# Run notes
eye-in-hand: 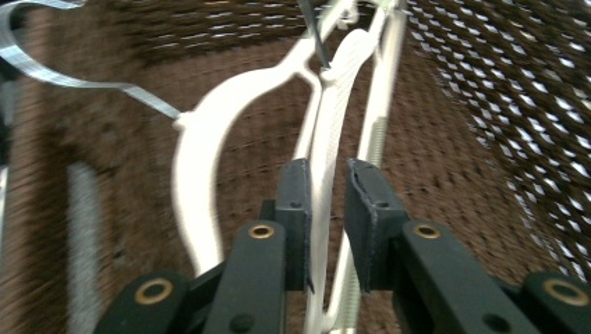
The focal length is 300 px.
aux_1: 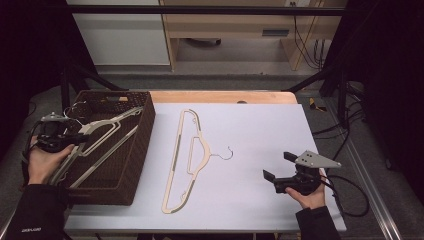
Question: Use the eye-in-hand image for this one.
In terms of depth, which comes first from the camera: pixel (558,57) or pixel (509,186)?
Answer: pixel (558,57)

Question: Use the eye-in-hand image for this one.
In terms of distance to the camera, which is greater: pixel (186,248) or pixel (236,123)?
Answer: pixel (236,123)

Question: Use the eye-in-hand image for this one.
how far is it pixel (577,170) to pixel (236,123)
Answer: 22.9 cm

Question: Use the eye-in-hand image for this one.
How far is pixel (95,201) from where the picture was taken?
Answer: 13.7 cm

